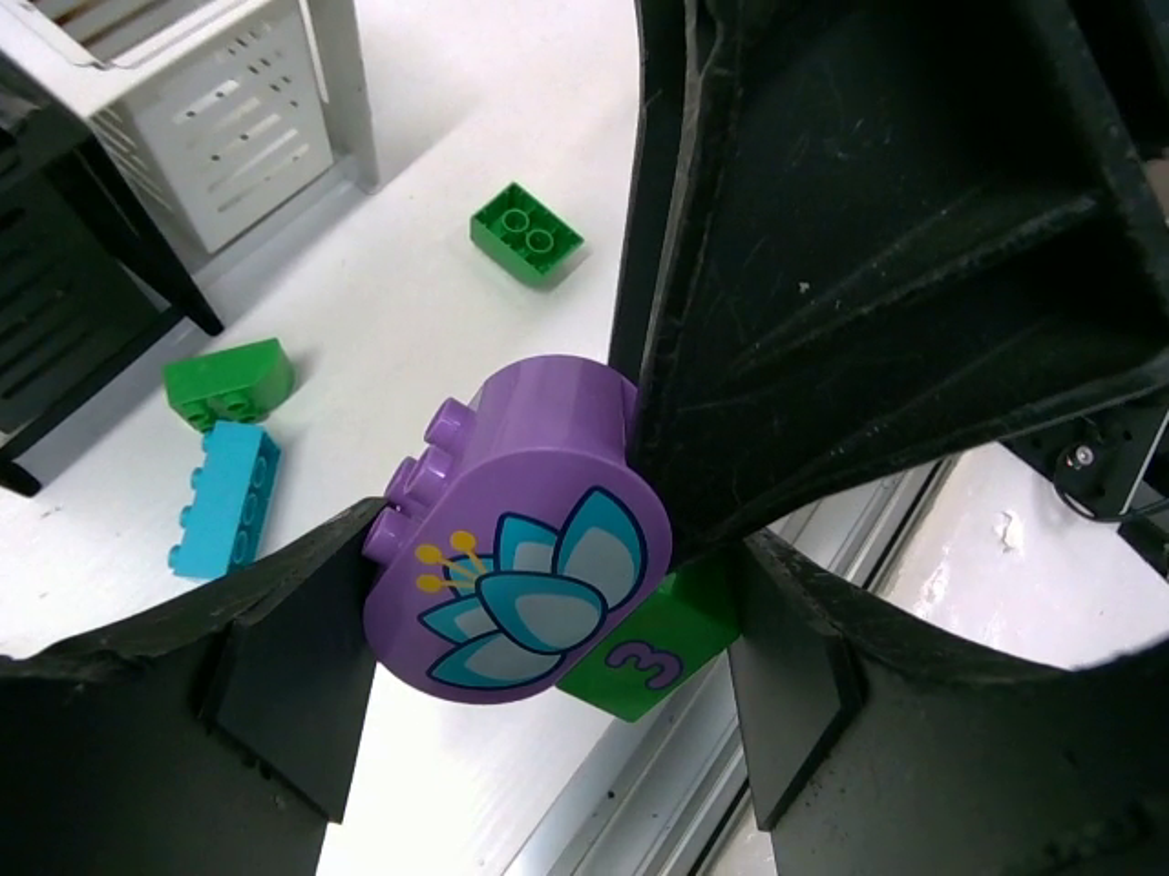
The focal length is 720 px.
The width of the green lego located at <517, 229> is 4.8 cm.
Seen from the camera, of the green lego located at <517, 229> and the purple lego located at <517, 542> the further one is the green lego.
